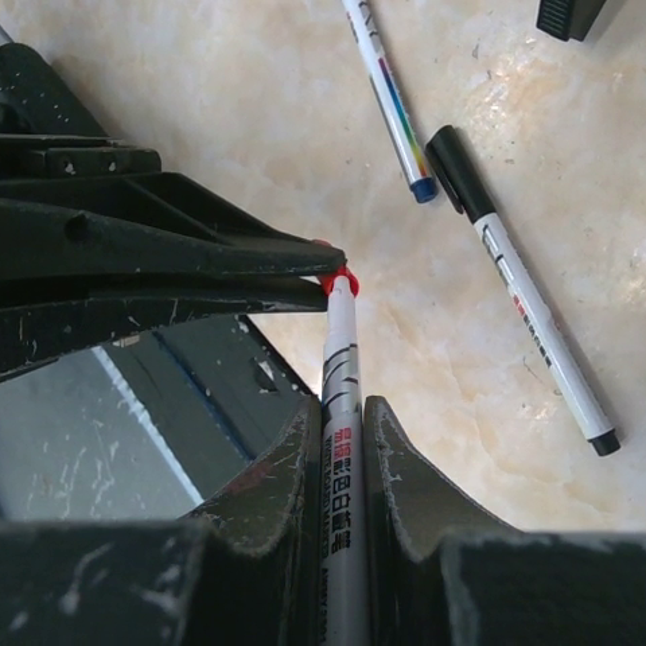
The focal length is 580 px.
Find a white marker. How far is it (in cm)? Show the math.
Location: (458, 174)
Opposite edges: (436, 135), (607, 454)
Size in the image = sqrt((607 - 436)^2 + (454 - 135)^2) = 362 px
True size: about 13.9 cm
Distance from the camera = focal length * true size / size in the image = 580 * 13.9 / 362 = 22.3 cm
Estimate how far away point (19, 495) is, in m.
0.553
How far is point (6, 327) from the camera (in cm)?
15.8
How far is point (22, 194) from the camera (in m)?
0.165
